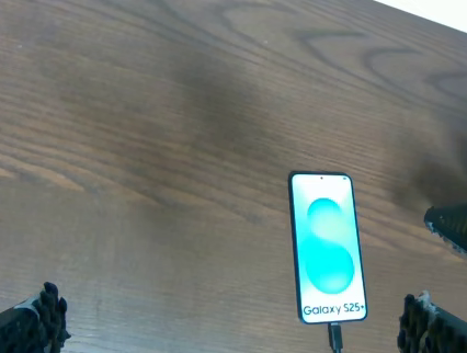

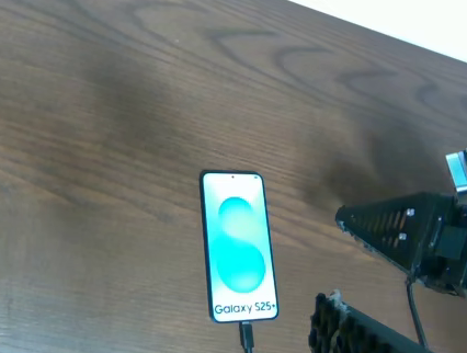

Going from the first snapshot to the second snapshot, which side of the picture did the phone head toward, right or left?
left
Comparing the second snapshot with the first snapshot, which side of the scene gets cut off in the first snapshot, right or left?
right
